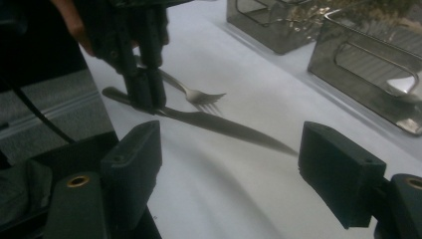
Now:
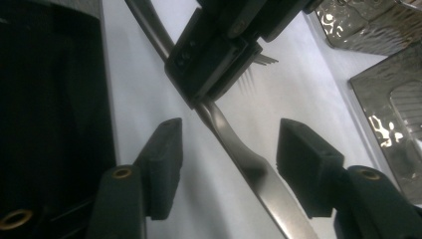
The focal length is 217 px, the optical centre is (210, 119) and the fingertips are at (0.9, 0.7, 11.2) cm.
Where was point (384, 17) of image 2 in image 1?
[301, 12]
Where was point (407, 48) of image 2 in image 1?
[323, 25]
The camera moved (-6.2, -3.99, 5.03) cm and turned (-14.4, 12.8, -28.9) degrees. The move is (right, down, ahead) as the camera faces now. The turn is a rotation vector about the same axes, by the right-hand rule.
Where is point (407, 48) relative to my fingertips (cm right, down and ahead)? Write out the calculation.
Match in image 1: (323, 25)
Lens distortion: small
Corrected for the turn = (323, 25) rotated by (14.4, -12.8, 28.9) degrees = (320, 28)
Parallax in x = 320 - 407 = -87 px
Pixels from centre = 320 - 210 = 110 px
Depth = (focal length * move right - pixels from centre * move ahead) / parallax = (217 * (-6.2) - 110 * 5.03) / (-87) = (-1345.4 - 553.3) / (-87) = -1898.7 / (-87) = 21.8 cm
Right of the camera = (x - centre x) * depth / focal length = (407 - 210) * 21.8 / 217 = 19.8 cm
Down from the camera = (y - centre y) * depth / focal length = (48 - 119) * 21.8 / 217 = -7.1 cm
Offset = (right, down, depth) - fingertips = (19.8, -7.1, 21.8) - (0.9, 0.7, 11.2) = (18.9, -7.8, 10.6) cm
Between the fingers? no
